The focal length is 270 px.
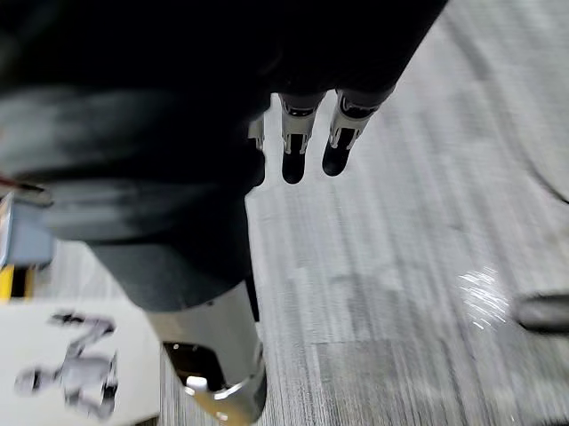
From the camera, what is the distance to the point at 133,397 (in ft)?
3.018

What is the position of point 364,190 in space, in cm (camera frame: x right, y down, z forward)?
(20.0, -7.7, 61.0)

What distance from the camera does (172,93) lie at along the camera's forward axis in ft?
0.145

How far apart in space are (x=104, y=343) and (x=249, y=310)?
41.80 inches

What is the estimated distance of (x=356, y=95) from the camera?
0.092 m

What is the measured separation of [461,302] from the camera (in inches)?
18.85

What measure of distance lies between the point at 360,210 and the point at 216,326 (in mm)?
580

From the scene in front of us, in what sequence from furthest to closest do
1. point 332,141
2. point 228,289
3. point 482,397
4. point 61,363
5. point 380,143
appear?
point 61,363
point 380,143
point 482,397
point 332,141
point 228,289

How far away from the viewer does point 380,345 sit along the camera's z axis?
0.542 metres

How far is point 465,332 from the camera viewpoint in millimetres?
469

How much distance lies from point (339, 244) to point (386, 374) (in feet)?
0.907

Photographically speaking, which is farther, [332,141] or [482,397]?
[482,397]

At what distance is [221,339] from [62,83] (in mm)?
62

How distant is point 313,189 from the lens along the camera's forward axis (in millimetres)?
694

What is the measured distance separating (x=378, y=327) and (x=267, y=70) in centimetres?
59.0

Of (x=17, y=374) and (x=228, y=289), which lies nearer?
(x=228, y=289)

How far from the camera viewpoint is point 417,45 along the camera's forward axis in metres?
0.065

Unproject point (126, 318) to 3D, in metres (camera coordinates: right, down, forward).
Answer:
(-0.534, 0.338, 0.967)

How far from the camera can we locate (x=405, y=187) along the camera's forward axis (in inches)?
21.95

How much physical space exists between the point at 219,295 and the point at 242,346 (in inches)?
0.82

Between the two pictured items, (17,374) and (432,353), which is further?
(17,374)

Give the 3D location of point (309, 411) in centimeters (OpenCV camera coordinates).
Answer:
(7.7, 42.7, 61.2)

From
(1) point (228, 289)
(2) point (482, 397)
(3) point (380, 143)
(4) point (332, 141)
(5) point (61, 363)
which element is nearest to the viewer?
(1) point (228, 289)
